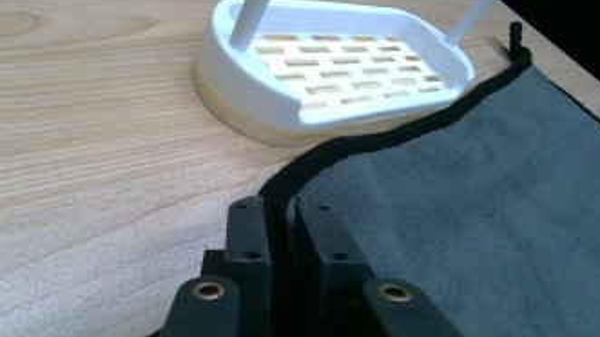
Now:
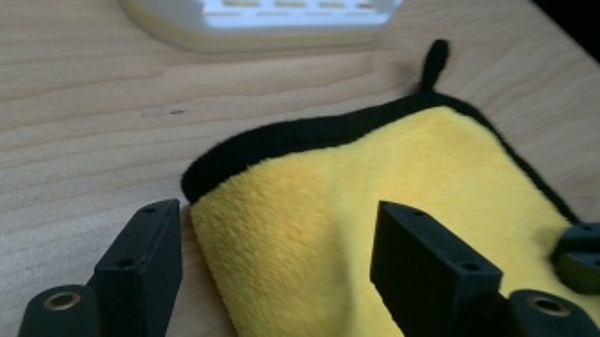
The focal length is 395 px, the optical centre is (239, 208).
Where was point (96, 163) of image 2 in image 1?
hidden
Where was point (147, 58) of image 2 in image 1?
[237, 160]
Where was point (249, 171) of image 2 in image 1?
moved
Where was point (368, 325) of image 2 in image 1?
out of view
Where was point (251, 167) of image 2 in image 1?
moved
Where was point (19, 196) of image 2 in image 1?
out of view
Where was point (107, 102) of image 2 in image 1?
[207, 220]
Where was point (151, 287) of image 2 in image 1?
on the gripper
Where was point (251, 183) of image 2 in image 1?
moved
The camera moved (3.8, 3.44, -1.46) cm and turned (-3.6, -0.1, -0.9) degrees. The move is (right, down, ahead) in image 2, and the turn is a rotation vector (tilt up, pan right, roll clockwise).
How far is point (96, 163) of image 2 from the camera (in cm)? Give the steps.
Match in image 1: hidden, so can't triangulate
Depth ≈ 12.9 cm
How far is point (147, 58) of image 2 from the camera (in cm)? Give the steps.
Match in image 1: (237, 160)
Lens distortion: small
Without the rotation = (237, 160) rotated by (3.6, 0.1, 0.9) degrees = (239, 135)
Parallax in x = 239 − 147 = 92 px
Pixels from centre = 239 − 239 = 0 px
Depth = (focal length × move right − pixels from centre × move ahead) ÷ parallax = (395 × 3.8 − 0 × (-1.46)) ÷ 92 = (1501 − 0) ÷ 92 = 1501 ÷ 92 = 16.3 cm
